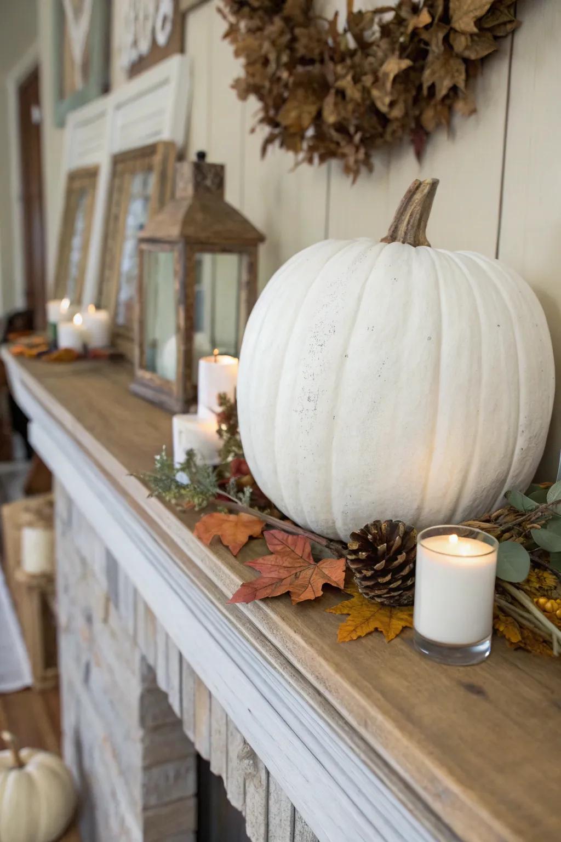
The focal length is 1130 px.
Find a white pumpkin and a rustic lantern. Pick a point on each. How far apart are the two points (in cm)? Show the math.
White pumpkin: pixel (394, 381), depth ≈ 81.6 cm
Rustic lantern: pixel (192, 284), depth ≈ 127.6 cm
Difference in the image plane ≈ 22.1 cm
Depth difference = 127.6 − 81.6 = 46.0 cm
Distance = √(difference in the image plane² + depth difference²) = √(22.1² + 46.0²) = 51.0 cm
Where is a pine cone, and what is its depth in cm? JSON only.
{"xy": [384, 562], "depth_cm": 79.0}
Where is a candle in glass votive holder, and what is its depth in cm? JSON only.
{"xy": [455, 593], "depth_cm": 74.0}
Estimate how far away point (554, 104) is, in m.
0.919
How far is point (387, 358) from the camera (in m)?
0.816
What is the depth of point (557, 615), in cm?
77.9
